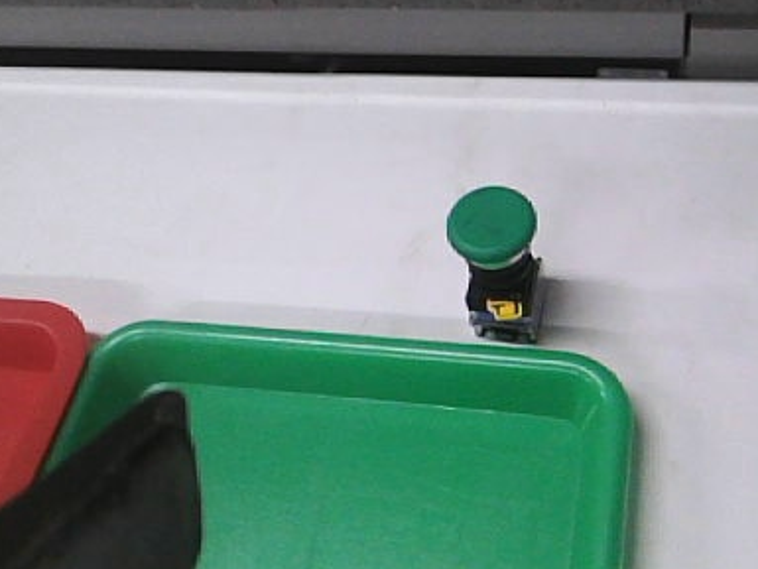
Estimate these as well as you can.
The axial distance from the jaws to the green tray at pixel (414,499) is 10 inches.
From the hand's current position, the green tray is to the left.
